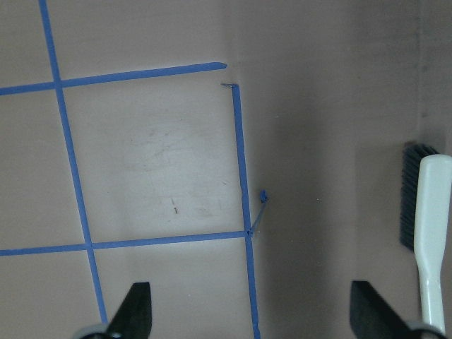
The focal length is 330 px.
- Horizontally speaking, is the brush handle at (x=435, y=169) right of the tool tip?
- yes
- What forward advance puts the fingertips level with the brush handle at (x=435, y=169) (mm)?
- Around 240mm forward.
